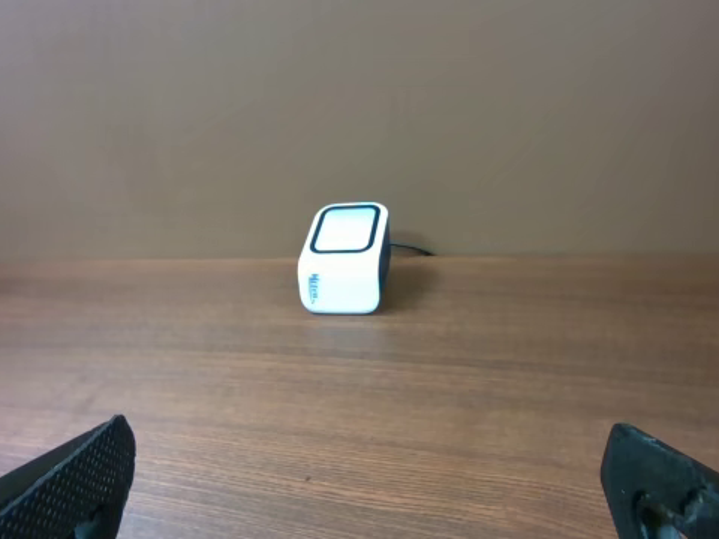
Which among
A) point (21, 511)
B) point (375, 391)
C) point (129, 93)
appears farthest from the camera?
point (129, 93)

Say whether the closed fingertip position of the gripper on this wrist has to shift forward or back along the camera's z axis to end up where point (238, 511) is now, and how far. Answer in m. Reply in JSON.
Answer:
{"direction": "forward", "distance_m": 0.221}

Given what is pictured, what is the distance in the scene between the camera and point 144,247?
0.762 m

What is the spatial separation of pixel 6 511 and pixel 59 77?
2.517 feet

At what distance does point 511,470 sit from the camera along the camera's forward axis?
31.6 cm

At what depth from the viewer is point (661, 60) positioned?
486 mm

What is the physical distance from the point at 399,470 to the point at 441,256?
1.155ft

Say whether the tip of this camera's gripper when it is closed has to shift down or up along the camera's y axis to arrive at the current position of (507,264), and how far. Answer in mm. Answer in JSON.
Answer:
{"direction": "up", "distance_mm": 41}

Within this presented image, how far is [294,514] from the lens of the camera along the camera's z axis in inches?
12.14

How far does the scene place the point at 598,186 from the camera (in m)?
0.556

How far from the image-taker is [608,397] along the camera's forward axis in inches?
14.33

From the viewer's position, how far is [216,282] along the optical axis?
0.650 metres

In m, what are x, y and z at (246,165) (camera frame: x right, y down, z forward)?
(-0.152, -0.140, 0.657)

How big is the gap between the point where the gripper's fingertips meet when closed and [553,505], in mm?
251

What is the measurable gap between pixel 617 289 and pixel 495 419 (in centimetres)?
24.2

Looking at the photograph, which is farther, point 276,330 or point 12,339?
point 12,339

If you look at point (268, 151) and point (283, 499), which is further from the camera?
point (268, 151)

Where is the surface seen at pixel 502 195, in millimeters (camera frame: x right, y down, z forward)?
(175, -90, 589)

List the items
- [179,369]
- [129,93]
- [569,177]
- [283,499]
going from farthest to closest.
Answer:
[129,93] > [569,177] > [179,369] > [283,499]

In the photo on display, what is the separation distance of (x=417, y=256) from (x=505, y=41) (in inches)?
10.79

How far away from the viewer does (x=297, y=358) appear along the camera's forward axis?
464mm

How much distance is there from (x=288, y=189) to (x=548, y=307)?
14.32 inches

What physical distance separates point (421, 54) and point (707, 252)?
404mm

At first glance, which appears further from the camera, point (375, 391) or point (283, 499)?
point (375, 391)

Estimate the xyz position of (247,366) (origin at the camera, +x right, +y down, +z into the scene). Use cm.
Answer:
(-10.6, 9.2, 46.5)

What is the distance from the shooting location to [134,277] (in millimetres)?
702

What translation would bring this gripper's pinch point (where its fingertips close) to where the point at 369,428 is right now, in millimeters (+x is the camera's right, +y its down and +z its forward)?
(6, 87, 274)
